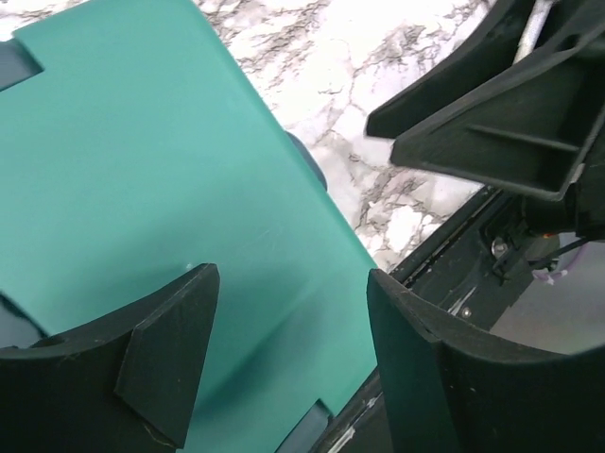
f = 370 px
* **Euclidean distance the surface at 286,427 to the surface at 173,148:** 13.1 cm.
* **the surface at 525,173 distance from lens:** 17.7 cm.
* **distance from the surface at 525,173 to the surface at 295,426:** 16.1 cm.
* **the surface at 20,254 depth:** 12.4 cm.
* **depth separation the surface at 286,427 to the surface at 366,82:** 22.9 cm.
